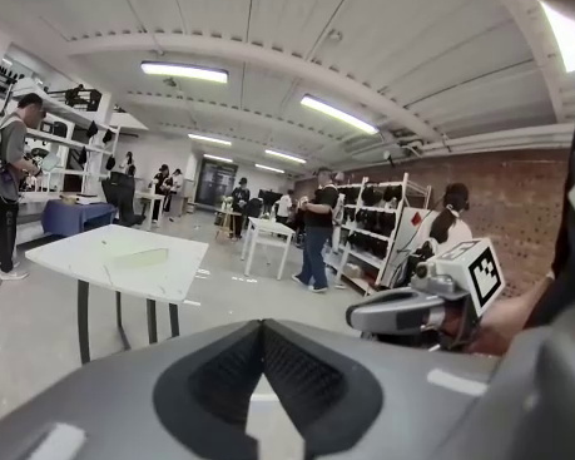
- Find the distance between the point at (222, 174) and the camera.
- Its depth is about 5.08 m.
- What's the z-distance of the point at (109, 191) from the camera?
- 1.83 m from the camera.
- Is it the point at (167, 129) or the point at (264, 112) that's closer to the camera?
- The point at (264, 112) is the nearer one.
- Distance from camera: which is greater, the point at (385, 277) or the point at (178, 247)?
- The point at (385, 277) lies farther out.
- Tell me the distance from the viewpoint to the point at (125, 228).
- I'd say 0.96 m.
- Tell me how far it is between the point at (125, 228) and the point at (178, 247).
- Estimated: 0.44 m.
